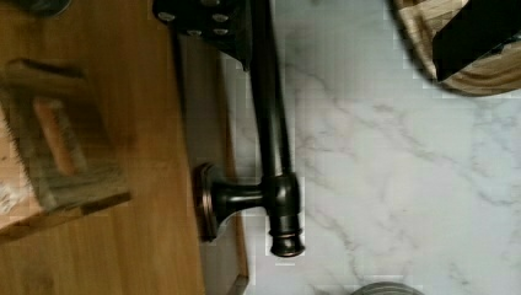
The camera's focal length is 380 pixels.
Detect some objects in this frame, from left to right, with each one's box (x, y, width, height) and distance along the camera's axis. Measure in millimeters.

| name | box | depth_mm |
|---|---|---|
| wooden box | [0, 60, 129, 182] | 173 |
| woven basket | [394, 0, 127, 96] | 303 |

